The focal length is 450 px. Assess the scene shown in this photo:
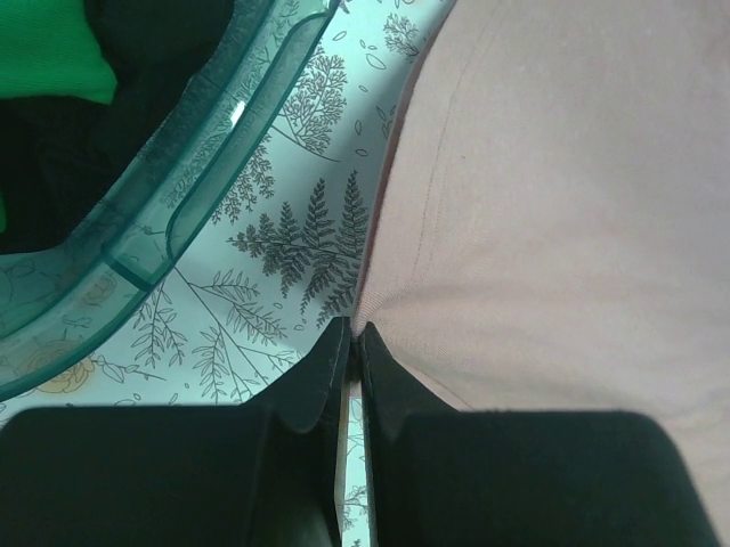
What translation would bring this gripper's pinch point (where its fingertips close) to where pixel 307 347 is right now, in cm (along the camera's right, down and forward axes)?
(-2.4, 1.9, 8.9)

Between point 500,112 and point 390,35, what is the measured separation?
7.2 cm

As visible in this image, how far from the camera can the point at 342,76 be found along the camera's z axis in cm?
21.3

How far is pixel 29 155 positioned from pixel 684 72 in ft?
1.178

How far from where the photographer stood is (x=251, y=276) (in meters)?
0.219

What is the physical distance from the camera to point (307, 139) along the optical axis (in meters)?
0.213

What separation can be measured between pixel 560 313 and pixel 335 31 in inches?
8.44

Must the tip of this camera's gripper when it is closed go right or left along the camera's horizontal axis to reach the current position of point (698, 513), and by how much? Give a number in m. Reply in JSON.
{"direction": "right", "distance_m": 0.026}

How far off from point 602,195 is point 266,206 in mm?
210

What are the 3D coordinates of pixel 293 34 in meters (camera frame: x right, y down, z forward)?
(-0.017, -0.067, 0.123)

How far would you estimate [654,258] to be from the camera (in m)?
0.311

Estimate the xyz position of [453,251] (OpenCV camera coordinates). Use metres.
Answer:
(0.054, -0.015, 0.247)

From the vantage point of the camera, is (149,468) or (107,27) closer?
(149,468)

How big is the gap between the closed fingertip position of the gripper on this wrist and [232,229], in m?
0.093

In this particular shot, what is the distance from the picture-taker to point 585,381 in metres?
0.315

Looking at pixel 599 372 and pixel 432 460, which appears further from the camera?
pixel 599 372

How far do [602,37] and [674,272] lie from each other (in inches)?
6.94

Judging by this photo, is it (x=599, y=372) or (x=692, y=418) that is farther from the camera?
(x=692, y=418)

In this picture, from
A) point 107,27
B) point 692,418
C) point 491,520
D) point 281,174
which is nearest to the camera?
point 491,520

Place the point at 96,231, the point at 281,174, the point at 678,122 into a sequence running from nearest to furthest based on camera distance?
the point at 96,231 < the point at 281,174 < the point at 678,122

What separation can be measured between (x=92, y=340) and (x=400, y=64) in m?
0.184

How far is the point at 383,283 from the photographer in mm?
233

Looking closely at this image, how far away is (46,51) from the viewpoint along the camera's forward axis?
124 millimetres

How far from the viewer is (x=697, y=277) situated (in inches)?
13.15

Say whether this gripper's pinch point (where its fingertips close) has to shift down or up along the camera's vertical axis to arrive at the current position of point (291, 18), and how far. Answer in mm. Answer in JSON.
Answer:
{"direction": "up", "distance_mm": 89}

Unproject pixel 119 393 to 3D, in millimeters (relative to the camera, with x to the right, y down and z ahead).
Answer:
(-112, 55, 209)

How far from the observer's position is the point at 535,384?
29.9cm
